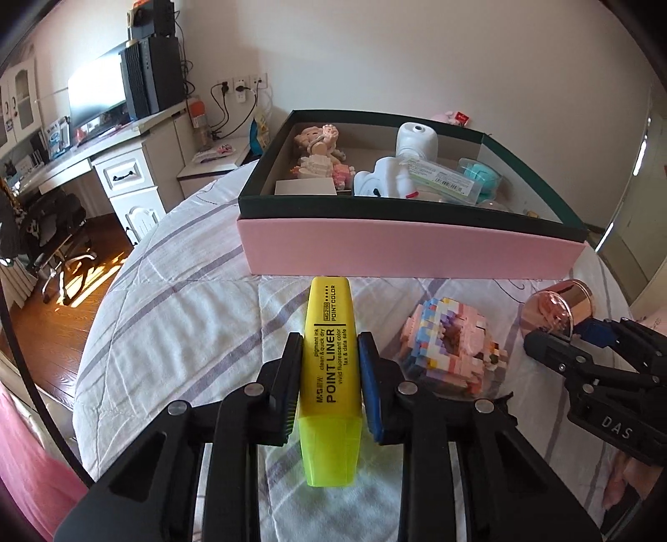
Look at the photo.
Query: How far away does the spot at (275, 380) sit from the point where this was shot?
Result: around 8.3 centimeters
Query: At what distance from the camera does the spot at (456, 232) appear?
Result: around 14.0 centimeters
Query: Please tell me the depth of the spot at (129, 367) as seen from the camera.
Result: around 11.4 centimeters
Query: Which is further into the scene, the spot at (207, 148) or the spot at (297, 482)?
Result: the spot at (207, 148)
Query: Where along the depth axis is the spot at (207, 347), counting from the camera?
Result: around 12.9 centimeters
